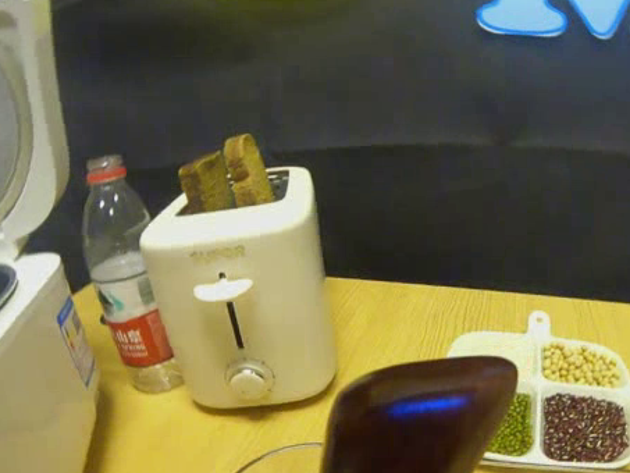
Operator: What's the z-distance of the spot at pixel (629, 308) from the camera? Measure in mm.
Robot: 390 mm
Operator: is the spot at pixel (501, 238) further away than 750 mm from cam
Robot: nope
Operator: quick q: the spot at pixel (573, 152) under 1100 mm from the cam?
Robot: yep
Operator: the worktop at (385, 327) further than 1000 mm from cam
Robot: nope
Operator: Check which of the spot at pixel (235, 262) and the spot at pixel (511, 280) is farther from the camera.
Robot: the spot at pixel (511, 280)
